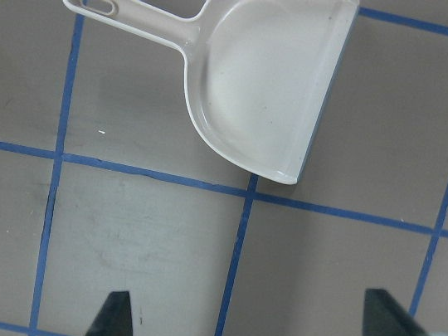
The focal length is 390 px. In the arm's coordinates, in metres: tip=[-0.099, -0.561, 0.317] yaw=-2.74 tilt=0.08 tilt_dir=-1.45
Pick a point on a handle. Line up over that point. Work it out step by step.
Handle: pixel (139, 18)
Going straight down, the gripper lands at: (228, 195)
Error right in the picture ≈ -0.101 m
Error up in the picture ≈ 0.208 m
Picture right, in the arm's axes = (cos(yaw), sin(yaw)) = (cos(-2.74), sin(-2.74)) = (-0.920, -0.391)
Picture up, in the arm's axes = (-sin(yaw), cos(yaw)) = (0.391, -0.920)
Move = error right × picture right + error up × picture up = -0.101 × (-0.920, -0.391) + 0.208 × (0.391, -0.920) = (0.174, -0.152) m
New position = tip + move = (-0.099, -0.561) + (0.174, -0.152) = (0.075, -0.713) m
Length of the move = √(0.174² + (-0.152)²) = 0.231 m
Lined up before moving (within 0.02 m)? 0.231 ≥ 0.02, so no
